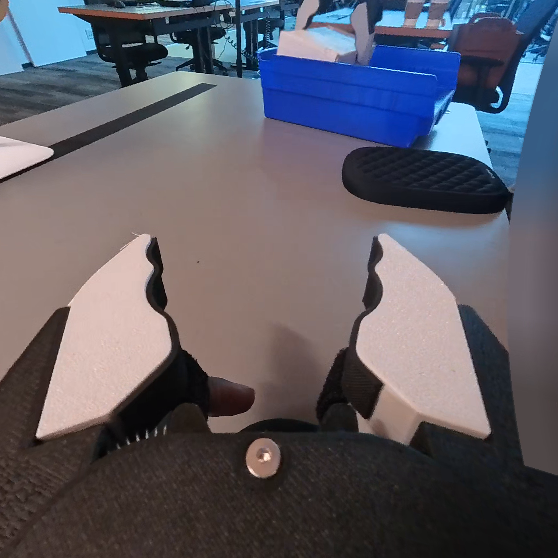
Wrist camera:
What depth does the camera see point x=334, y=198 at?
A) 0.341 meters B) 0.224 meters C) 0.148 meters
A
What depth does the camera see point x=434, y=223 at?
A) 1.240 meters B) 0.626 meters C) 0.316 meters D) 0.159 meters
C
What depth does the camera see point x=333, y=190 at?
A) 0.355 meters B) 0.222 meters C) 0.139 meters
A
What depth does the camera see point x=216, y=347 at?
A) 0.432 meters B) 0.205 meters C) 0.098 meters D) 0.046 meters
B
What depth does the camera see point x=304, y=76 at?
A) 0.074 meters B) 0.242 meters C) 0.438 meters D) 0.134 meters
C
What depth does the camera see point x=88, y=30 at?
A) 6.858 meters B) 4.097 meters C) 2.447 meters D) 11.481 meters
B
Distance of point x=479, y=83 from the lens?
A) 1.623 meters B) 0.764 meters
A
